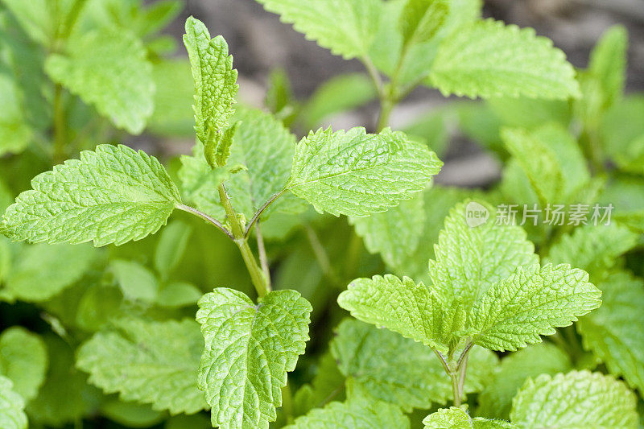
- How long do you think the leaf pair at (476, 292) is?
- Best guess, 84 mm.
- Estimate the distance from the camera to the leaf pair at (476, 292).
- Roughly 310 mm.
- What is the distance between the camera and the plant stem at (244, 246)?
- About 294 mm from the camera.
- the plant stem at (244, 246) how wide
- I'd say 3 mm.
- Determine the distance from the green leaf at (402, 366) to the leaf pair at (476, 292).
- approx 50 mm
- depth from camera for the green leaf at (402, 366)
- 342 mm, roughly.
